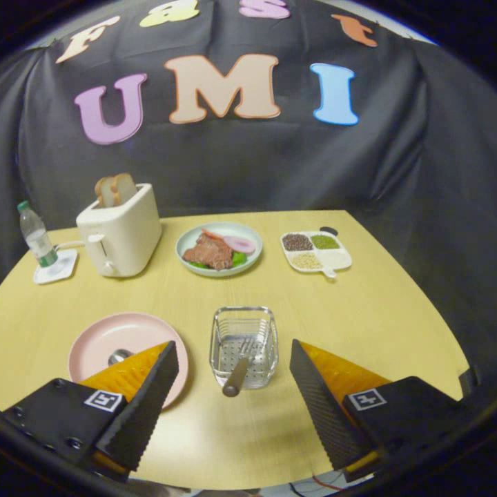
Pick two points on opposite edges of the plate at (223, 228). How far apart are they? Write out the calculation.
Physical span ~ 20.5 cm
Edge pixels: (175, 249), (261, 249)
Apparent span = 261 - 175 = 86 px
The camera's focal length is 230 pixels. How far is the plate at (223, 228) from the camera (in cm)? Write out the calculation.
Distance from the camera = focal length * physical span / apparent span = 230 * 20.5 / 86 = 54.8 cm
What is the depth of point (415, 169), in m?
0.638
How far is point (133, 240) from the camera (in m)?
0.428
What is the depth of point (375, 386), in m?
0.073
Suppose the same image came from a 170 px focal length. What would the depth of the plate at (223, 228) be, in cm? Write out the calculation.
Distance from the camera = focal length * physical span / apparent span = 170 * 20.5 / 86 = 40.5 cm
